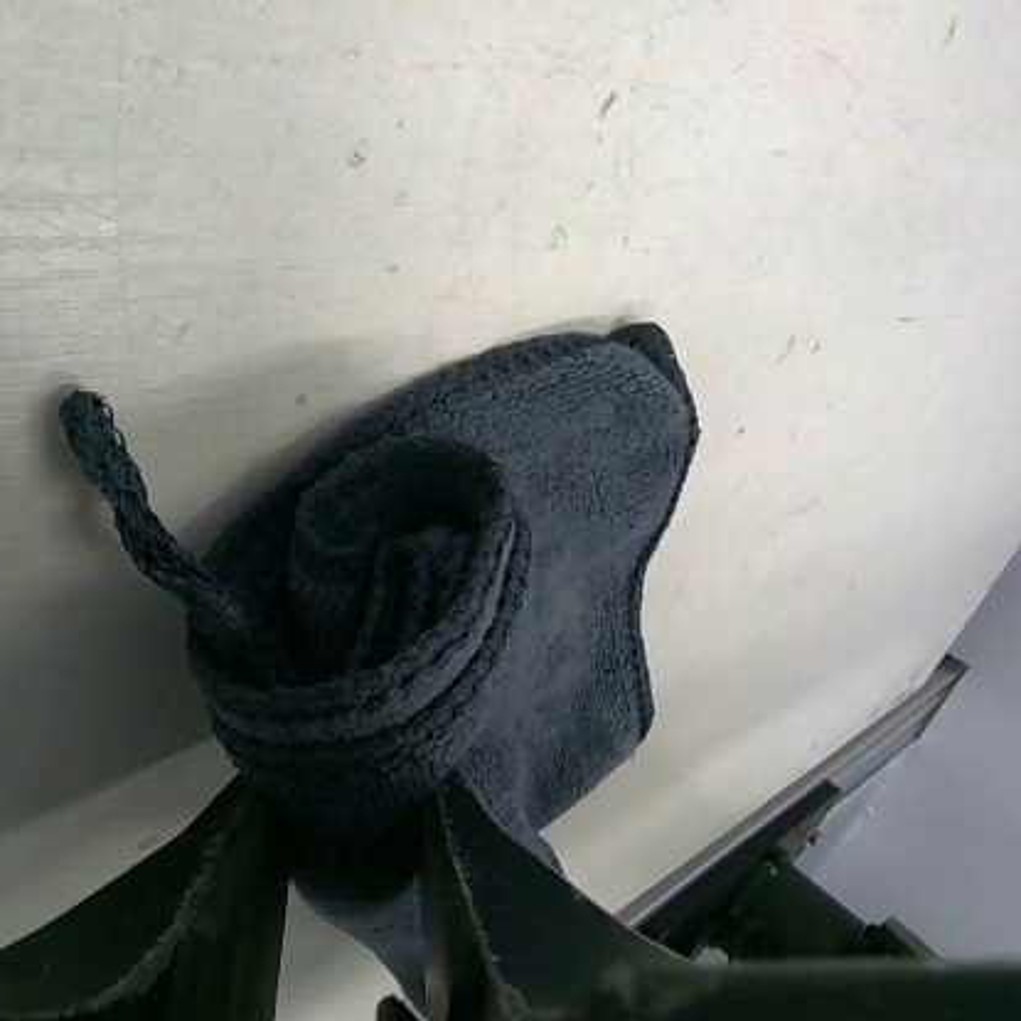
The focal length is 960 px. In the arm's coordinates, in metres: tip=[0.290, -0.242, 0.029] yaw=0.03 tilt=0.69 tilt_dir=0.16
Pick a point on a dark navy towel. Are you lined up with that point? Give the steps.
Dark navy towel: pixel (412, 616)
Where the gripper would land if lowered straight down: (283, 681)
Offset right in the picture ≈ 0.005 m
Offset up in the picture ≈ 0.032 m
Picture right, in the arm's axes = (cos(yaw), sin(yaw)) = (cos(0.03), sin(0.03)) = (1.000, 0.030)
Picture up, in the arm's axes = (-sin(yaw), cos(yaw)) = (-0.030, 1.000)
Move = offset right * picture right + offset up * picture up = 0.005 * (1.000, 0.030) + 0.032 * (-0.030, 1.000) = (0.004, 0.032) m
New position = tip + move = (0.290, -0.242) + (0.004, 0.032) = (0.294, -0.210) m
Length of the move = sqrt(0.004^2 + 0.032^2) = 0.032 m
Lined up (within 0.02 m)? 0.032 >= 0.02, so no
